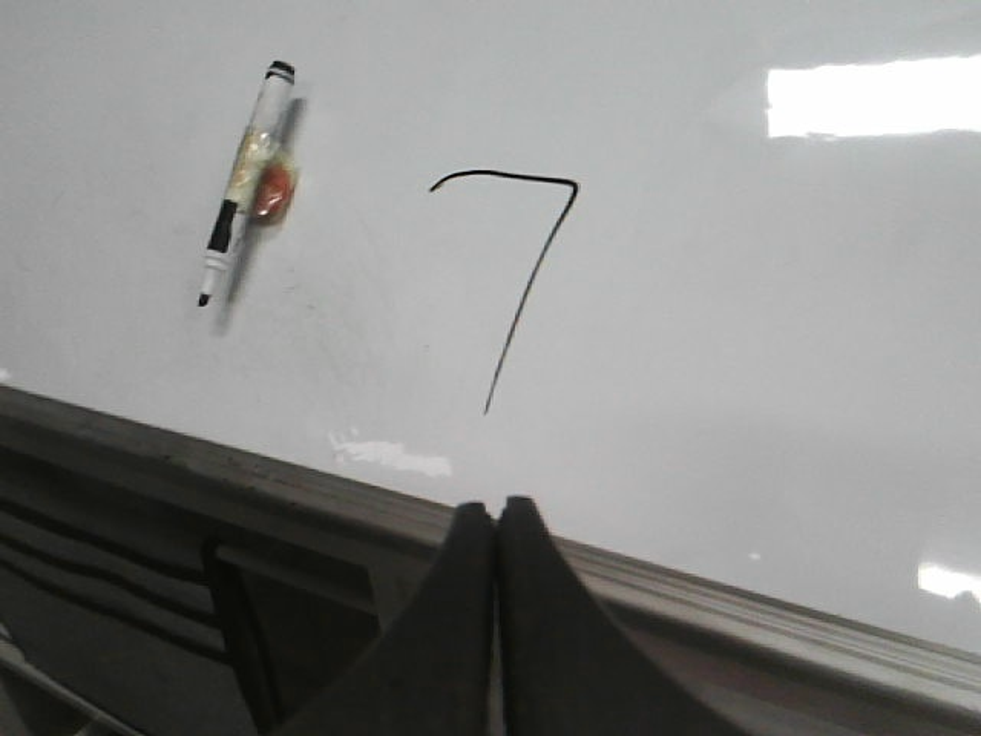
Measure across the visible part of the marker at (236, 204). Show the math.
Actual size ≈ 13.8 cm
Edges: (199, 305), (288, 65)
Size in pixels = sqrt((288 - 199)^2 + (305 - 65)^2) = 256 px
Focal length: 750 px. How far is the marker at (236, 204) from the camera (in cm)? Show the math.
Depth = focal length * actual size / size in pixels = 750 * 13.8 / 256 = 40.4 cm
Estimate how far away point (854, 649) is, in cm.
25.6
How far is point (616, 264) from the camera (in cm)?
32.4
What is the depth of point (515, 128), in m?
0.361
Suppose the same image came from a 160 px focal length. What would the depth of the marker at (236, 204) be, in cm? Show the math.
Depth = focal length * actual size / size in pixels = 160 * 13.8 / 256 = 8.6 cm
